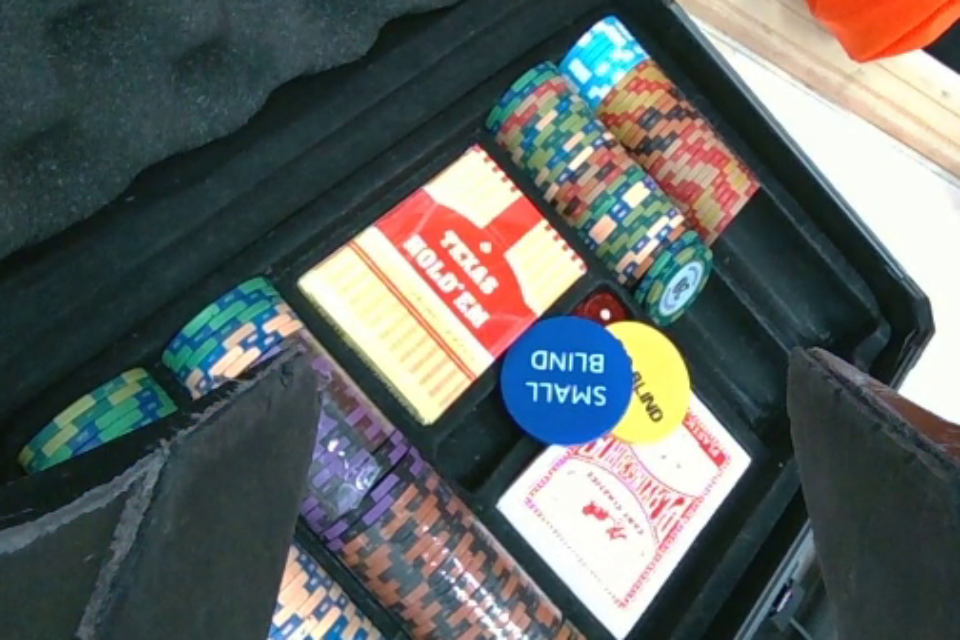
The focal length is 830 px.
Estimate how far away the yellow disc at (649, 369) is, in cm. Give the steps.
Real size ≈ 4.6 cm
Edge pixels: (647, 325), (654, 443)
Size in the image = √((654 − 647)² + (443 − 325)²) = 118 px
Distance = focal length × real size ÷ size in the image = 830 × 4.6 ÷ 118 = 32.4 cm
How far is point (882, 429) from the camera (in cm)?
10.6
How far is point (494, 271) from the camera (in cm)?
30.7
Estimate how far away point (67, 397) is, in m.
0.22
